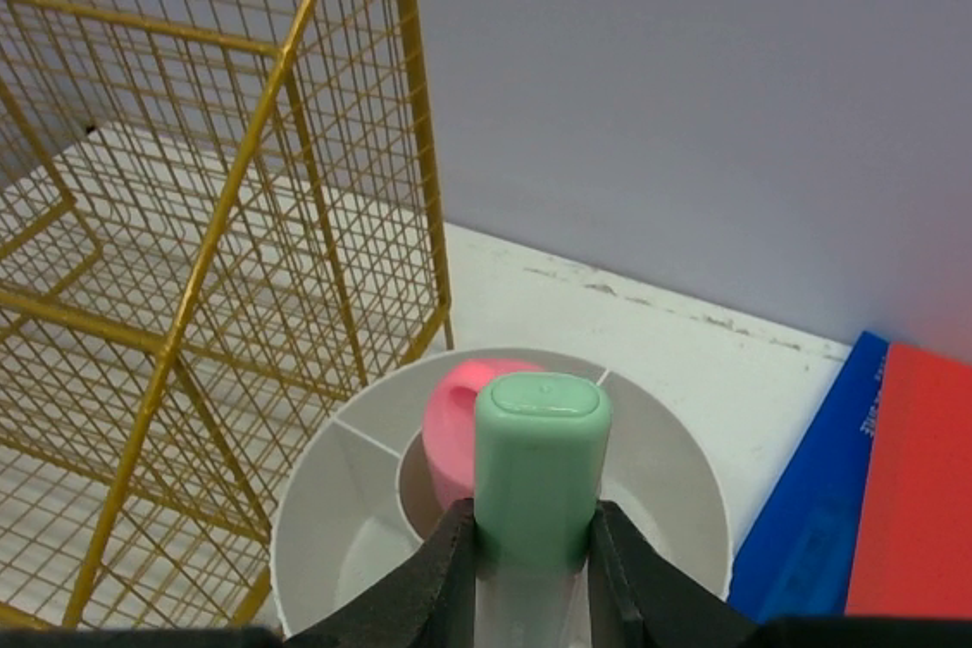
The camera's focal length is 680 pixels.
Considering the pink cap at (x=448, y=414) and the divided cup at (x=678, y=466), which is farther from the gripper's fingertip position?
the divided cup
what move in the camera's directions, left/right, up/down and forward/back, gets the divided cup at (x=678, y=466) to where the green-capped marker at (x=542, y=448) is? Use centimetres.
5.0 centimetres left; 1.2 centimetres up; 13.2 centimetres back
